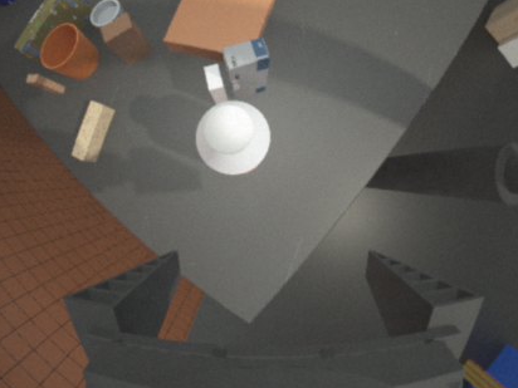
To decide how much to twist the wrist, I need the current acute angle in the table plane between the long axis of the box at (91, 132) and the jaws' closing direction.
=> 69 deg
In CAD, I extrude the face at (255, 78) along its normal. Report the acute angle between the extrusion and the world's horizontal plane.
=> 0 deg
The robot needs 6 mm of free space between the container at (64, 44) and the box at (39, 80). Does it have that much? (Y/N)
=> Y
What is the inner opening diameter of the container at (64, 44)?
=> 51 mm
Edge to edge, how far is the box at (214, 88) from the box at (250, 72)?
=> 6 mm
